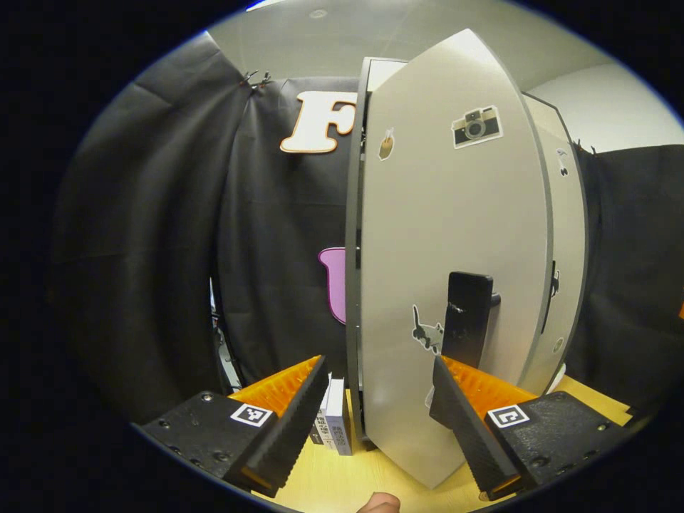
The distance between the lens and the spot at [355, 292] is 317 millimetres.
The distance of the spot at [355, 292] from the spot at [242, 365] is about 627 millimetres.
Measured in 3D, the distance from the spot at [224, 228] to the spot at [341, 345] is 561 millimetres.
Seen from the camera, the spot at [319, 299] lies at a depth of 694 millimetres.
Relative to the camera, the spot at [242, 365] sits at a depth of 658 millimetres.
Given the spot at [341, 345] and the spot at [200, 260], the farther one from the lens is the spot at [341, 345].
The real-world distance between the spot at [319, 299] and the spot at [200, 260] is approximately 381 millimetres.
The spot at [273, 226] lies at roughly 668 millimetres from the camera.
